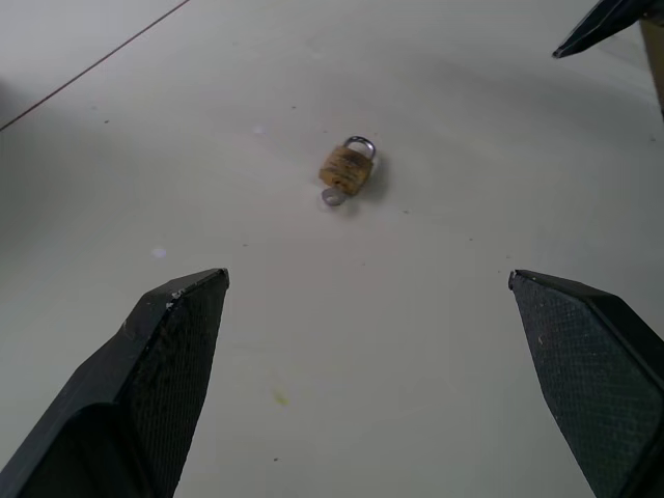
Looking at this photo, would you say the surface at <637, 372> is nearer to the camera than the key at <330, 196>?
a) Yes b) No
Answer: a
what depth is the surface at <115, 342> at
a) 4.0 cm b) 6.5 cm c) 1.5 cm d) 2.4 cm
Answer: b
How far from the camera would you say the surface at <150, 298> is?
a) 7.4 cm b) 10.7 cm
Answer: a
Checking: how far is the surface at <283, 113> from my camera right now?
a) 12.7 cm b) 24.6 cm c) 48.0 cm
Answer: b
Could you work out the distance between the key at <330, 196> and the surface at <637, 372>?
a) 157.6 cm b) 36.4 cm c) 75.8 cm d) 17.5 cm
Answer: d
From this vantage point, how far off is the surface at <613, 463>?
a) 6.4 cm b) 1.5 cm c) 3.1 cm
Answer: a
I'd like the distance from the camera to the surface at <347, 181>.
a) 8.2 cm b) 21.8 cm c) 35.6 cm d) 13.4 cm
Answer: b
